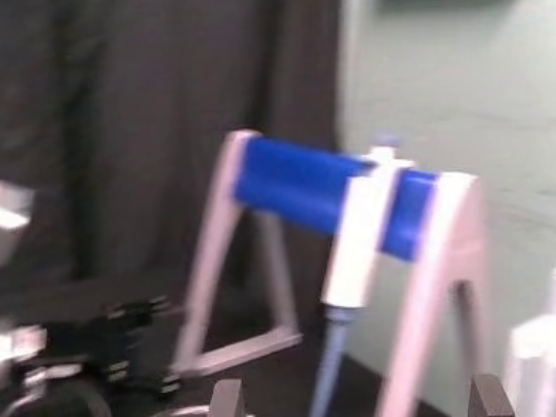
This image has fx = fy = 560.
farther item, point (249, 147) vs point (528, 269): point (528, 269)
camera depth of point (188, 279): 0.921 m
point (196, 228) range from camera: 1.001 m
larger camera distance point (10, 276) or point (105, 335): point (10, 276)
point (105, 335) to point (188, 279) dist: 0.447 m
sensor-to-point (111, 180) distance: 0.900 m
